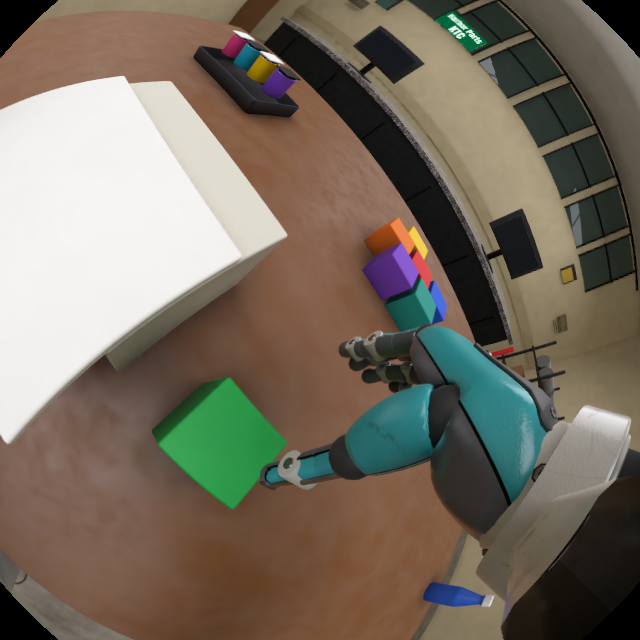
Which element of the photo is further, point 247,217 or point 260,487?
point 260,487

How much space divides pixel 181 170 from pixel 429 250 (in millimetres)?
645

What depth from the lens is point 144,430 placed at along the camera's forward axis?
12.3 centimetres

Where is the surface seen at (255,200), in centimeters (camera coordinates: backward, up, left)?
(-13.6, 7.3, 3.9)

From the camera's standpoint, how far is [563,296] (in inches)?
120.22

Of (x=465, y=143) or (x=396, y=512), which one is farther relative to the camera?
(x=465, y=143)

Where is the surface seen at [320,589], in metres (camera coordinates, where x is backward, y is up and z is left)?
(-0.149, -0.280, -0.001)

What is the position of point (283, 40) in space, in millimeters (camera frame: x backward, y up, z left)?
(-1307, 2760, 360)

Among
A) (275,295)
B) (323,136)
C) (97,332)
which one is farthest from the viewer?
(323,136)

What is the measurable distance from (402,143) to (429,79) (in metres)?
2.739

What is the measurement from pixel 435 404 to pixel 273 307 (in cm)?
18.8

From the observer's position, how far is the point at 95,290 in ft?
0.204

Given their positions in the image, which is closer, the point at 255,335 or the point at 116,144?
the point at 116,144

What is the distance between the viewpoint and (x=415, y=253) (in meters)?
0.369

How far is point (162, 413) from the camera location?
0.443 ft

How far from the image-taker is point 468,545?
7.140 feet

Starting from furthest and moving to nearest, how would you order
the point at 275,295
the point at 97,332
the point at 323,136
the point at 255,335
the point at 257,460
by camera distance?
the point at 323,136, the point at 275,295, the point at 255,335, the point at 257,460, the point at 97,332

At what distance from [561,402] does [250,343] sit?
5.603m

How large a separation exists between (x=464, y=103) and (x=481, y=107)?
0.923 ft

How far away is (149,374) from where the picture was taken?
5.39 inches

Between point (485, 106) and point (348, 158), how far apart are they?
4255 mm

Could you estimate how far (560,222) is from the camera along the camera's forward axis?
8.261 ft

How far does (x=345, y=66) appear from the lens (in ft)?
4.344
